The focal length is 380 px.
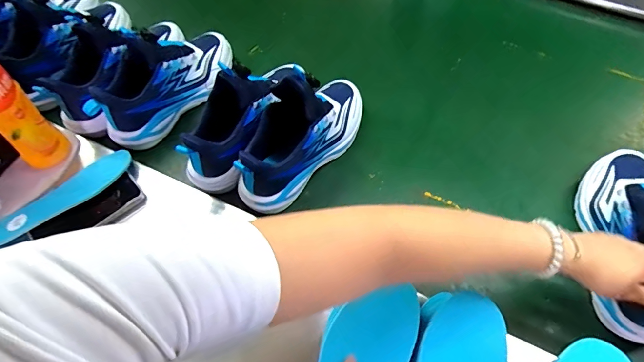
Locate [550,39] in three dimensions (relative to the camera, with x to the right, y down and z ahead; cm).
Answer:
(47.2, -29.3, 78.0)

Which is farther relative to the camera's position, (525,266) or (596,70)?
(596,70)

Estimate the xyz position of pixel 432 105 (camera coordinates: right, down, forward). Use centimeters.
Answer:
(21.0, -14.4, 71.7)

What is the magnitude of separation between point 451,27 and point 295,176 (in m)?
0.51

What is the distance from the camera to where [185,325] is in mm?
217

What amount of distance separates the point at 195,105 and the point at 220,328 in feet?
1.74

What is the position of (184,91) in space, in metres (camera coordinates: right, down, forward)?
(-0.237, -0.153, 0.650)

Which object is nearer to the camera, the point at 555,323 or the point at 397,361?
the point at 397,361

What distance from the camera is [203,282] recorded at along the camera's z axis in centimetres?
22.0

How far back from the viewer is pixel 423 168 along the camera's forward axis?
633mm

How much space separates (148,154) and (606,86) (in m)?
0.87

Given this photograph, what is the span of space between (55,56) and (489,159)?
75.1 centimetres

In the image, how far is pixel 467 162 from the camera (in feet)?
2.14

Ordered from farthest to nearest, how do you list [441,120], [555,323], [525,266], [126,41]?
[441,120] > [126,41] > [555,323] > [525,266]

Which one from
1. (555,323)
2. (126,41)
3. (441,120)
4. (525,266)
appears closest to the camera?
(525,266)

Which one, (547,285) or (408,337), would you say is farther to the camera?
(547,285)

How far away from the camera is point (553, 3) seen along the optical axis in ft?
2.69

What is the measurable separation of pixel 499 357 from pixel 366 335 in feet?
0.46

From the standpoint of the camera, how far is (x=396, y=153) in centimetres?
64.5

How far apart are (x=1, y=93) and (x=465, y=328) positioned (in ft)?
2.00

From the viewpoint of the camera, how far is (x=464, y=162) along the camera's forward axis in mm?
653

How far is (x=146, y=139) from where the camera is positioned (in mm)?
616

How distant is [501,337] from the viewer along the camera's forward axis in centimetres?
40.6
